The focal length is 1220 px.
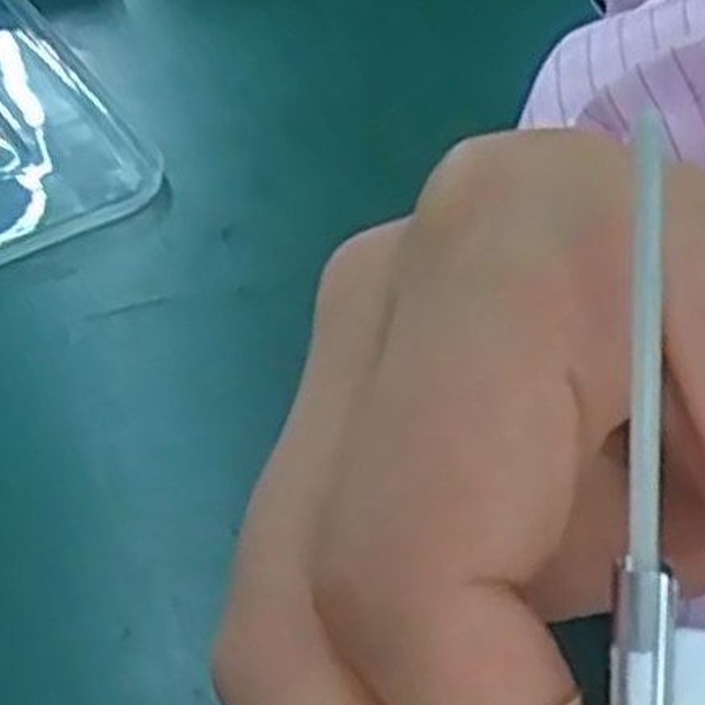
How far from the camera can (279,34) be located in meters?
0.421

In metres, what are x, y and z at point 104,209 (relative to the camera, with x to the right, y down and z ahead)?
(-0.071, -0.040, 0.358)

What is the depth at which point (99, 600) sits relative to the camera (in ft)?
0.895

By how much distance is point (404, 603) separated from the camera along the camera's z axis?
0.101 m

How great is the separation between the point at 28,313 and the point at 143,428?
0.174ft

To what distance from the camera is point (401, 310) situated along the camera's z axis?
4.67 inches

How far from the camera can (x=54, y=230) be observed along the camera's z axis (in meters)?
0.351

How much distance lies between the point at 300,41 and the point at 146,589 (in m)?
0.219

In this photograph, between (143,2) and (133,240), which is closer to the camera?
(133,240)

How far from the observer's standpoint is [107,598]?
0.894 ft

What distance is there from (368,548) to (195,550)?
18.2 cm

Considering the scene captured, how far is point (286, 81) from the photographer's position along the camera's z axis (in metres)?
0.407

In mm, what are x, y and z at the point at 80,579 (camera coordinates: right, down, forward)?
(-62, 52, 278)

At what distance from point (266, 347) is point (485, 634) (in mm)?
227

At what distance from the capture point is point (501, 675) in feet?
0.325

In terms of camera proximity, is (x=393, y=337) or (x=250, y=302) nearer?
(x=393, y=337)

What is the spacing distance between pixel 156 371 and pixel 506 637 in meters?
0.232

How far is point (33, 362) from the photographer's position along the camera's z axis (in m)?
0.324

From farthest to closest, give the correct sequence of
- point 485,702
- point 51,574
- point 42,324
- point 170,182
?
point 170,182 → point 42,324 → point 51,574 → point 485,702

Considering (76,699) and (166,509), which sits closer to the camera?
(76,699)

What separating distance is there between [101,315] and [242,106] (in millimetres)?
99

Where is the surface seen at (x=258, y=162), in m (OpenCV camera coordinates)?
(-0.028, -0.057, 0.376)

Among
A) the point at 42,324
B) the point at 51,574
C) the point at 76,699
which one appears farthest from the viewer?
the point at 42,324
